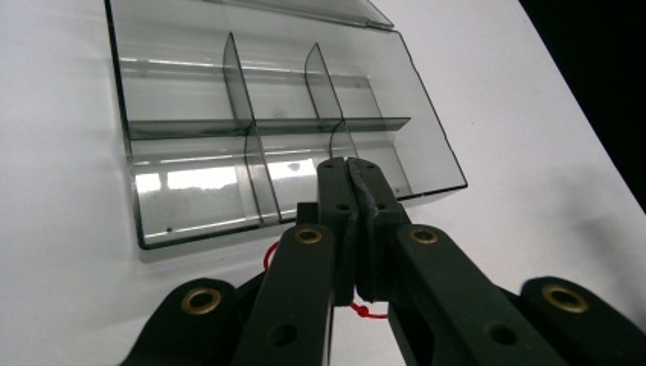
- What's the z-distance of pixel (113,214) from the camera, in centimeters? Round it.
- 15 cm
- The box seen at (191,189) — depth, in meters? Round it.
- 0.17 m
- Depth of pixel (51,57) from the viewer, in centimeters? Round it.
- 17 cm
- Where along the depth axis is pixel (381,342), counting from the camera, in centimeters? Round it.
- 19 cm
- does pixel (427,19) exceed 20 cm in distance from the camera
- yes
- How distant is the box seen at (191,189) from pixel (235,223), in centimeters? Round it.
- 3 cm
